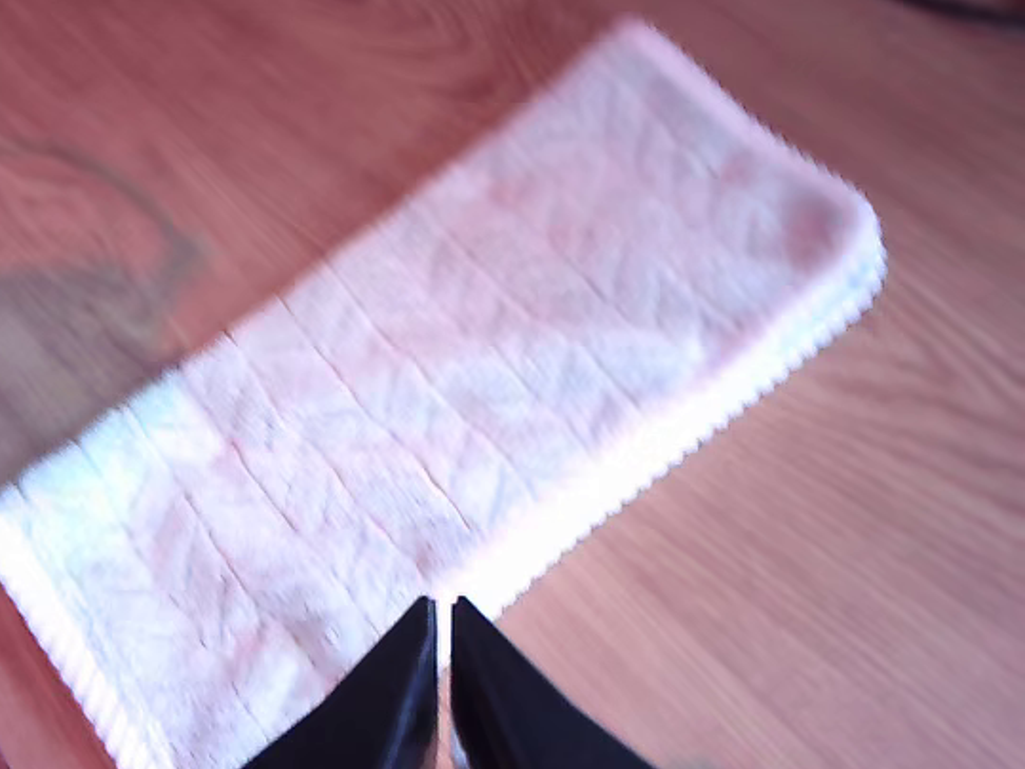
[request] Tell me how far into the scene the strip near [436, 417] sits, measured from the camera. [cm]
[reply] 26.9 cm
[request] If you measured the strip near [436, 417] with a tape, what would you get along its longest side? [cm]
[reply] 27.9 cm
